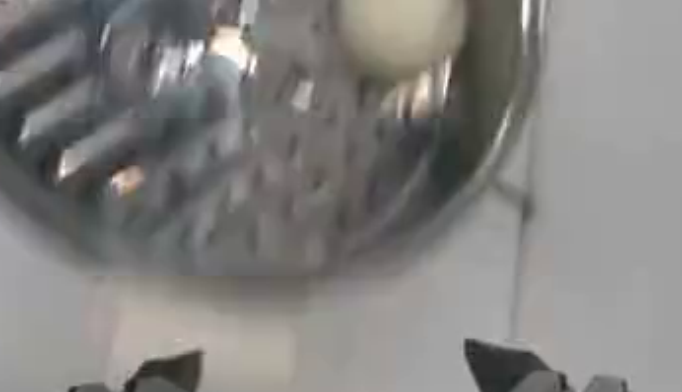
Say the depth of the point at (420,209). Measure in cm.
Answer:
32.7 centimetres.
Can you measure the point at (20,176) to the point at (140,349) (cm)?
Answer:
21.1 centimetres.
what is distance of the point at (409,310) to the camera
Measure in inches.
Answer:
20.8 inches.
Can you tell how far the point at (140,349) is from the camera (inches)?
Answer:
17.2 inches.
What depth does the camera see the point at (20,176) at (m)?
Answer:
0.260 metres.
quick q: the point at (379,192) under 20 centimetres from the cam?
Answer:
No.
